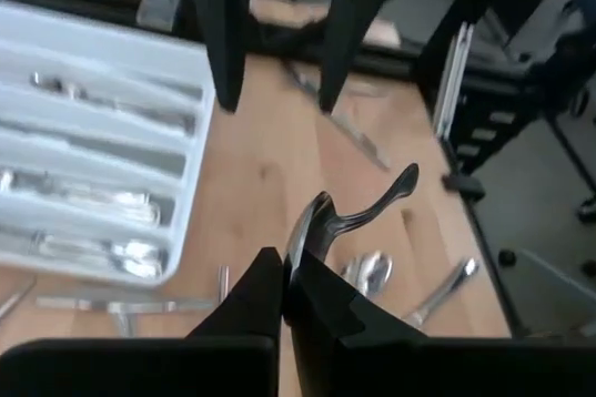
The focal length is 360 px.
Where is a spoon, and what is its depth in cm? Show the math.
Location: (366, 271)
Edges: (356, 258), (384, 283)
Size in pixels = sqrt((384 - 356)^2 + (283 - 258)^2) = 38 px
Physical size ≈ 3.5 cm
Depth = focal length * physical size / size in pixels = 360 * 3.5 / 38 = 33.2 cm
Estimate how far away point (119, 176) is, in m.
0.353
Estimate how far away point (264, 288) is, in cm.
7.6
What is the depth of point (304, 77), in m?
0.520
